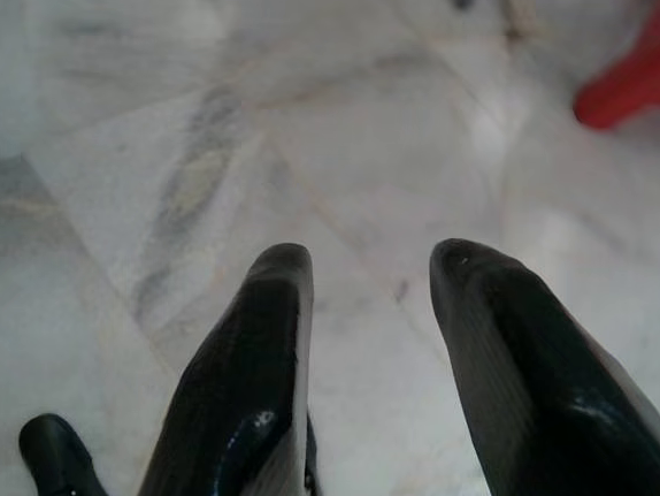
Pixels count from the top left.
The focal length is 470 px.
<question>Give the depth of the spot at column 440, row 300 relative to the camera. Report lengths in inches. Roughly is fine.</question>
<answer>4 in.</answer>
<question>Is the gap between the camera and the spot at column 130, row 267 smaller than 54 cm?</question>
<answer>No.</answer>
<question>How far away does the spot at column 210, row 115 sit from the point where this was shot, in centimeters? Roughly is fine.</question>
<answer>74 cm.</answer>
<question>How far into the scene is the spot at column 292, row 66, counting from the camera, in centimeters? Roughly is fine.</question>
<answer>78 cm.</answer>
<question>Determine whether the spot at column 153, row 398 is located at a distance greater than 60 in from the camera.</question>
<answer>No.</answer>
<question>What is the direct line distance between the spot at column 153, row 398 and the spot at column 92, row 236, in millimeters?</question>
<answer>256 mm.</answer>
